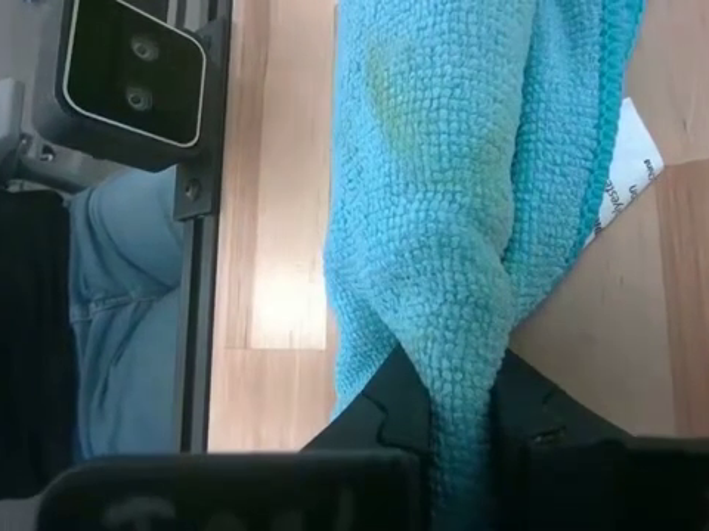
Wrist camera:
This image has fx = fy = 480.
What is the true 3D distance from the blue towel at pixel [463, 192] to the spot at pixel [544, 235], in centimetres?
About 2.9 centimetres.
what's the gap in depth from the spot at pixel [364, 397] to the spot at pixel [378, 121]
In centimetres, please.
About 3.3 centimetres.
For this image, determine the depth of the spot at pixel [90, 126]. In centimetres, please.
About 18.1 centimetres.
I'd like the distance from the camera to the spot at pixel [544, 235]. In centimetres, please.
About 10.8 centimetres.
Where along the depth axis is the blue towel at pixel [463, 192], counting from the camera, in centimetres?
About 9.3 centimetres.
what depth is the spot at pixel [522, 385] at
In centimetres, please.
About 7.5 centimetres.
